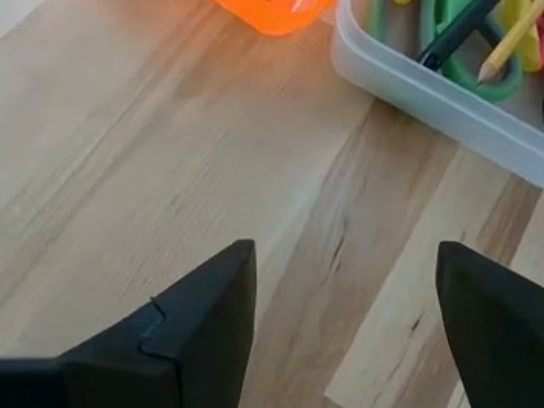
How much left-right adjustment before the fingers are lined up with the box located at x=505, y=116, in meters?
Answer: 0.063 m to the right or so.
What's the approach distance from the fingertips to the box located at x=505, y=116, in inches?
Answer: It's 3.4 in.
